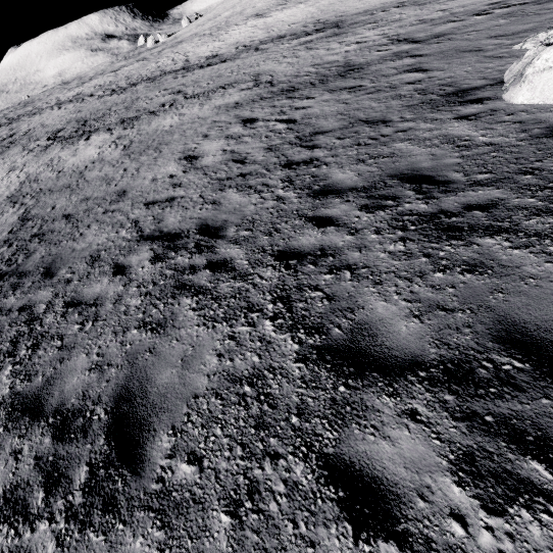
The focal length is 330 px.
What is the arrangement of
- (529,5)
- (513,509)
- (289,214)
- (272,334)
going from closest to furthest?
1. (513,509)
2. (272,334)
3. (289,214)
4. (529,5)

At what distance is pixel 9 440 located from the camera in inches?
148

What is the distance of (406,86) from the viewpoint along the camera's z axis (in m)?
10.5

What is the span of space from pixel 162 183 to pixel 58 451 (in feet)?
27.8

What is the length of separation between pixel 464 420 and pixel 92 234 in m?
9.13

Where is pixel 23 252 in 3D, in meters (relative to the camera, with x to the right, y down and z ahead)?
(-7.22, -0.69, 9.12)

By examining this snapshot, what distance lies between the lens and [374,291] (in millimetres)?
3937

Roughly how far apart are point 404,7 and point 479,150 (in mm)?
23096

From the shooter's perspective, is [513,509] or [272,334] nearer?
[513,509]

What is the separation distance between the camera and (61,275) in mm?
7116

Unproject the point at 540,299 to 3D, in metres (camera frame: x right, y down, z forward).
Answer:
(2.53, 0.21, 3.21)

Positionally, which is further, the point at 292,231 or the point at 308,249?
the point at 292,231

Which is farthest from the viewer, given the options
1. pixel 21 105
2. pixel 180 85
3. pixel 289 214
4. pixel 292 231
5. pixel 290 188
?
pixel 21 105

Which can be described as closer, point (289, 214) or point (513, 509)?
point (513, 509)

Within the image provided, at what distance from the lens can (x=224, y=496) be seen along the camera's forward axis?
2640mm

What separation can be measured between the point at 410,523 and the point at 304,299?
2438 mm

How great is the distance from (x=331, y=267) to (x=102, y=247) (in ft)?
19.5

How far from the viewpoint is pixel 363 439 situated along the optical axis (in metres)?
2.67

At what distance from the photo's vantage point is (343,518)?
7.58 feet

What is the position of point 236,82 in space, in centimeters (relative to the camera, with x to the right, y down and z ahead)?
(-250, -1200, 1965)

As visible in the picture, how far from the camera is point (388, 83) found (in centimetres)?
1126

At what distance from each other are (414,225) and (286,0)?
172 ft

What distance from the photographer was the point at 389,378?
3.02 m
